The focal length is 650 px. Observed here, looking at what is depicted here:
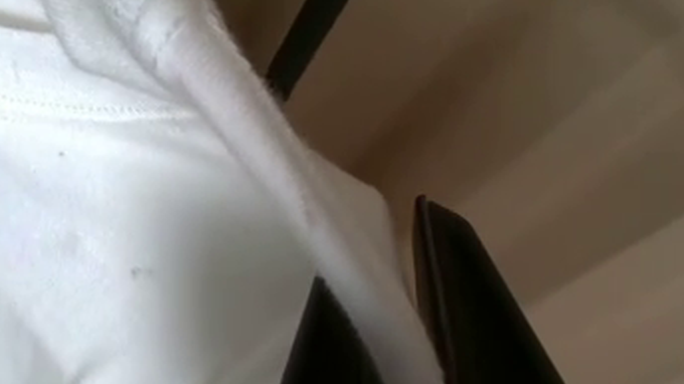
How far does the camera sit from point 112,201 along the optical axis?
0.16 meters

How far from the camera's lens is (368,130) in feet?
2.50

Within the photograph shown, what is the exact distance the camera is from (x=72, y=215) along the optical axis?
0.17 metres

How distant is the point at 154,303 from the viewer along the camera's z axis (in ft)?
0.54
